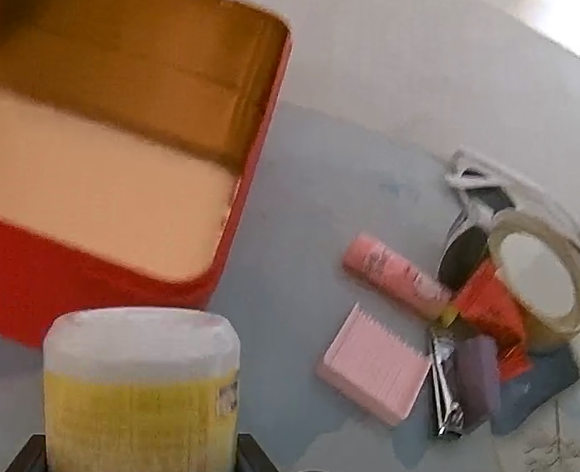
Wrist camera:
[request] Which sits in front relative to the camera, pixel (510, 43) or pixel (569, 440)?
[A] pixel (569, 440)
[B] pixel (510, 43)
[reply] [A] pixel (569, 440)
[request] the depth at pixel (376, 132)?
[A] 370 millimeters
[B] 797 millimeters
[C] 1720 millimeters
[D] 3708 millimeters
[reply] [A] 370 millimeters
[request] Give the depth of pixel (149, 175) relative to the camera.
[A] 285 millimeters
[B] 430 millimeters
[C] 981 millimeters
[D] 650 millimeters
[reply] [A] 285 millimeters
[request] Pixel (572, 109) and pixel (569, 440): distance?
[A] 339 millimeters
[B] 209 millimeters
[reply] [A] 339 millimeters
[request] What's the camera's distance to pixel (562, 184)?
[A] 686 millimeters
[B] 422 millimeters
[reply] [B] 422 millimeters
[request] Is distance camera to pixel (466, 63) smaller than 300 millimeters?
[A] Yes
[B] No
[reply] [B] No
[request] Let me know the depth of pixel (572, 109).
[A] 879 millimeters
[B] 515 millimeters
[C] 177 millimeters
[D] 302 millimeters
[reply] [B] 515 millimeters
